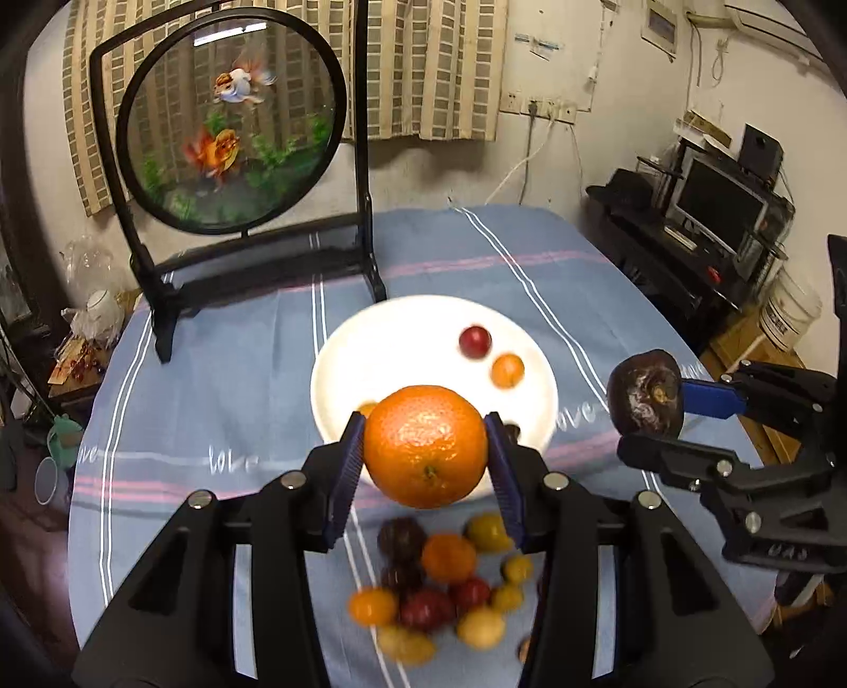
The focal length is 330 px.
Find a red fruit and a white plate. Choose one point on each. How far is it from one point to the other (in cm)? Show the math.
Red fruit: pixel (475, 343), depth: about 36.0 cm
White plate: pixel (403, 328), depth: about 39.6 cm
Difference across the image: about 8.5 cm
Depth difference = 39.6 - 36.0 = 3.6 cm
Distance = sqrt(difference across the image^2 + depth difference^2) = sqrt(8.5^2 + 3.6^2) = 9.2 cm
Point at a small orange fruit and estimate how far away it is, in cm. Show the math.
Location: (507, 371)
Opposite edges: (507, 353), (507, 389)
Size in the image = 389 - 353 = 36 px
Physical size: about 4.0 cm
Distance from the camera = focal length * physical size / size in the image = 330 * 4.0 / 36 = 36.7 cm
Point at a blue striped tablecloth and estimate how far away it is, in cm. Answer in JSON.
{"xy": [223, 413], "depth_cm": 30.9}
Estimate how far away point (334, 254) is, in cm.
45.3
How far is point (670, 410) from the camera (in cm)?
10.8
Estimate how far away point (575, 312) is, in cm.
43.6
